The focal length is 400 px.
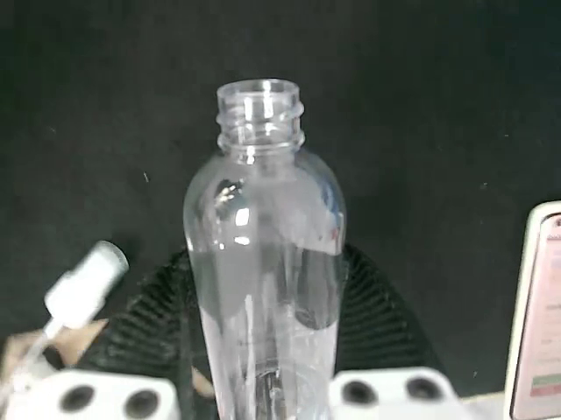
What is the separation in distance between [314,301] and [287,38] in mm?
128

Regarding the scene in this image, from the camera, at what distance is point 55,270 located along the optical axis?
21.4 cm

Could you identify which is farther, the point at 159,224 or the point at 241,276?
the point at 159,224

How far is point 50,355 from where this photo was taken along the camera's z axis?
230 mm

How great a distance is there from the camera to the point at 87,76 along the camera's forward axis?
0.186 meters

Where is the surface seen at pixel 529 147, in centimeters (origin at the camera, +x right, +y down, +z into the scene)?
(13.5, -3.1, 21.2)

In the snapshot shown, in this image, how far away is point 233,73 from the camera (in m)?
0.189

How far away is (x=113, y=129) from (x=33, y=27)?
0.178 ft

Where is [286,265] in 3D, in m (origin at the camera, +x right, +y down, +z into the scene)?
(0.003, 0.017, 0.111)

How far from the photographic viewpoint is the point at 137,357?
0.285 feet

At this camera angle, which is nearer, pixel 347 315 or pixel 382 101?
pixel 347 315

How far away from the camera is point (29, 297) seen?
217 mm

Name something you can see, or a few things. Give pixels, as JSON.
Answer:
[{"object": "clear bottle", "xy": [263, 262]}]

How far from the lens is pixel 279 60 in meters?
0.189

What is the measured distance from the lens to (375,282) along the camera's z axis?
0.110 m

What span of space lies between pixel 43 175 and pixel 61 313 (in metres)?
0.070

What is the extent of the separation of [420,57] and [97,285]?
0.197 meters

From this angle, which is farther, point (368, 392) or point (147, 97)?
point (147, 97)
